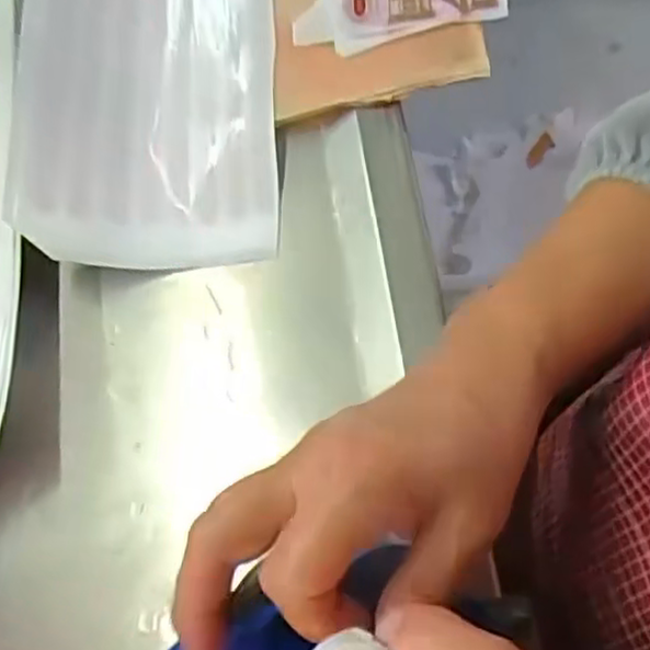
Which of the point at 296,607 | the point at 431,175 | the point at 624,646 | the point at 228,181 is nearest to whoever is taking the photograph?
the point at 296,607

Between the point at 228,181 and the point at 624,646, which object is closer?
the point at 624,646

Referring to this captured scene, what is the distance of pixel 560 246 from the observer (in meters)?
0.305

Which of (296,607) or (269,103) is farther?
(269,103)

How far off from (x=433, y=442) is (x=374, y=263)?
0.165 m

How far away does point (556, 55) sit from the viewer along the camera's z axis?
3.345 feet

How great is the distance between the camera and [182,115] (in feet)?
1.512

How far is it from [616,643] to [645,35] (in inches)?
35.94

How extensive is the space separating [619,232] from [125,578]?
260 millimetres

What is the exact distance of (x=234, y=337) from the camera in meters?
0.386

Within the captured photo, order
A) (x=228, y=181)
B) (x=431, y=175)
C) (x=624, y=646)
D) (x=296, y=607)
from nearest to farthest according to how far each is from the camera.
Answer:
(x=296, y=607)
(x=624, y=646)
(x=228, y=181)
(x=431, y=175)

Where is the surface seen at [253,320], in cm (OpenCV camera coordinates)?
(-3.3, -0.1, 39.0)

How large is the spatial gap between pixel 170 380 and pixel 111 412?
31mm

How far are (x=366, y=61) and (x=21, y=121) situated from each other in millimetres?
188

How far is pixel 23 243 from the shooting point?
1.319 feet

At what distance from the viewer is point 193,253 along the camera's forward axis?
0.409 m

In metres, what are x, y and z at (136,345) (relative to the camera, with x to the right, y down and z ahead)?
(-0.090, 0.011, 0.396)

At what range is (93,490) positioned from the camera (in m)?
0.371

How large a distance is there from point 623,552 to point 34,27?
1.403 ft

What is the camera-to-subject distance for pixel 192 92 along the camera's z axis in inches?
18.58

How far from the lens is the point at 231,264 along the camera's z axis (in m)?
0.405

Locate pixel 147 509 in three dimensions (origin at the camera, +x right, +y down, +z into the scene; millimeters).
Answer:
(-79, 85, 361)

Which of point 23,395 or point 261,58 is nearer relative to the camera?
point 23,395
